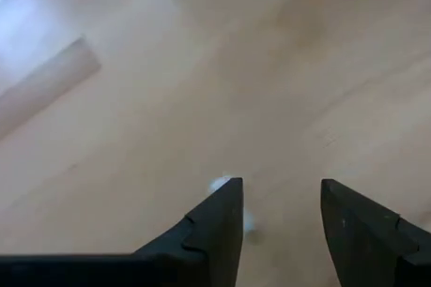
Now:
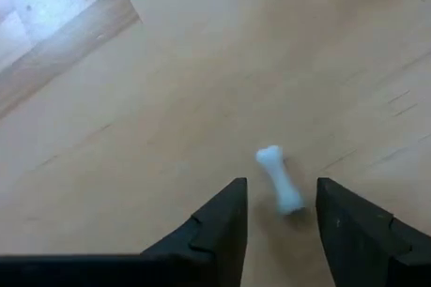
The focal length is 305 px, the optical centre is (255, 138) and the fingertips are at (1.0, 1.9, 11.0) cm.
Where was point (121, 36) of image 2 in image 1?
[85, 82]
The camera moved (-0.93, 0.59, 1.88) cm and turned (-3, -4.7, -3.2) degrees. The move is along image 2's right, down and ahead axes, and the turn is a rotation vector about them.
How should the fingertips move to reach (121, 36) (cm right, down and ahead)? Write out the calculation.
Same point in image 1: (85, 82)
Lens distortion: small
Corrected for the turn = (85, 82) rotated by (3, 4.7, 3.2) degrees = (118, 59)
Disparity in y = 59 - 36 = 23 px
Pixels from centre = 59 - 138 = -79 px
Depth = (focal length × move down - pixels from centre × move ahead) / disparity = (305 × 0.59 - (-79) × 1.88) / 23 = (179.95 - (-148.52)) / 23 = 328.47 / 23 = 14.3 cm
Right of the camera = (x - centre x) × depth / focal length = (121 - 255) × 14.3 / 305 = -6.3 cm
Down from the camera = (y - centre y) × depth / focal length = (36 - 138) × 14.3 / 305 = -4.8 cm
From the fingertips = (right, down, depth) - fingertips = (-6.3, -4.8, 14.3) - (1.0, 1.9, 11.0) = (-7.3, -6.7, 3.3) cm
Between the fingers? no
